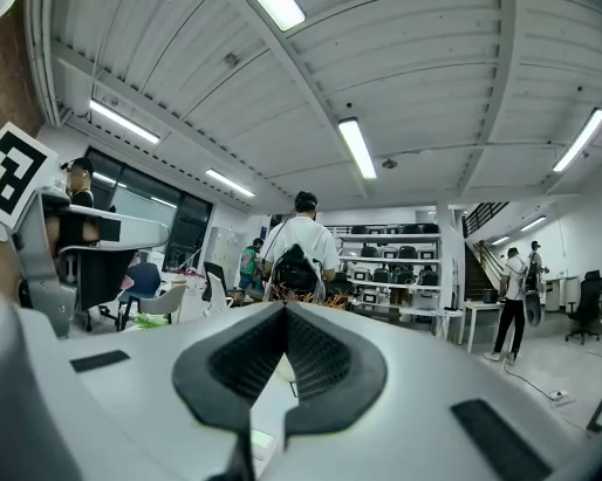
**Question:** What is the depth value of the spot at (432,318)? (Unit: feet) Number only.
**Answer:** 9.3

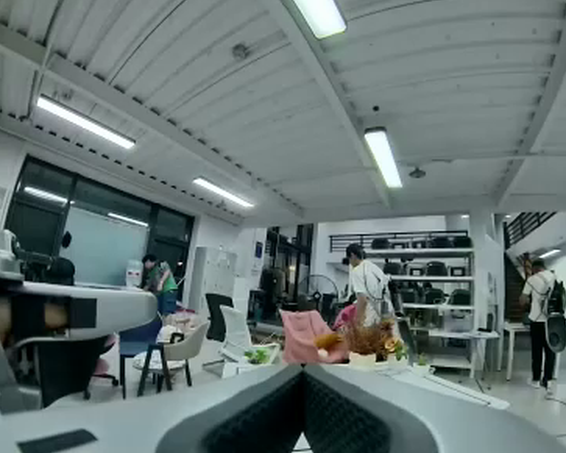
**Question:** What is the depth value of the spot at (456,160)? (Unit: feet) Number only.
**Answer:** 7.3

